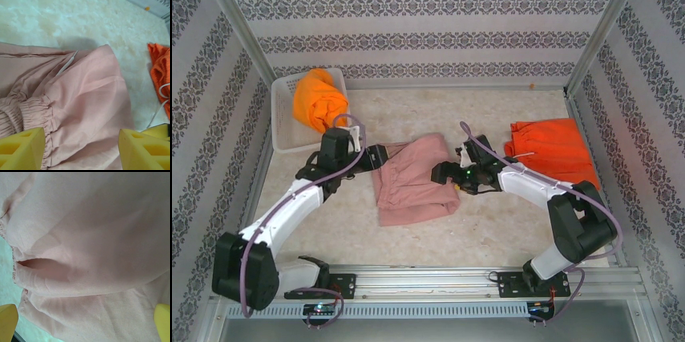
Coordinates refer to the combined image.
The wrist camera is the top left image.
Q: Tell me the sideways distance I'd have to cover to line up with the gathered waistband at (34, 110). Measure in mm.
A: 61 mm to the left
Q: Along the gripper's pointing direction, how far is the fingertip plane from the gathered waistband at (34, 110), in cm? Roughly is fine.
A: about 8 cm
